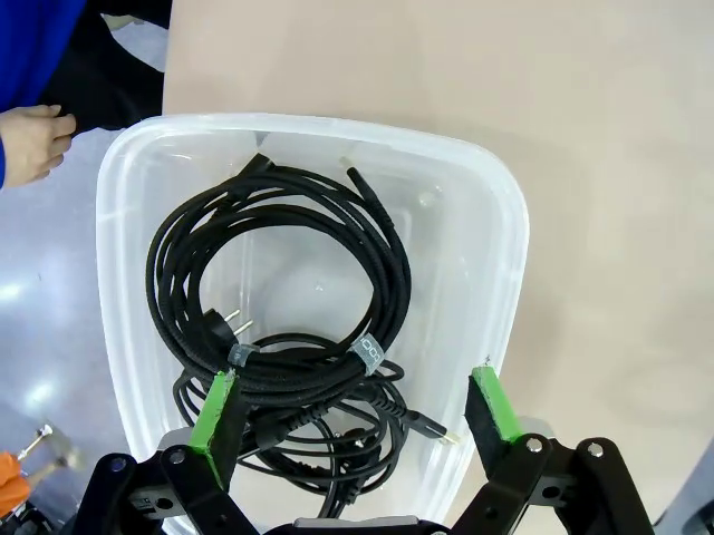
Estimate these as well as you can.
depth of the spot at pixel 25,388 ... 1693 mm
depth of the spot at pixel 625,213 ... 258 mm
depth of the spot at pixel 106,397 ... 1567 mm
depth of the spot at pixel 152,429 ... 242 mm
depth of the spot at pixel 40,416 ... 1747 mm
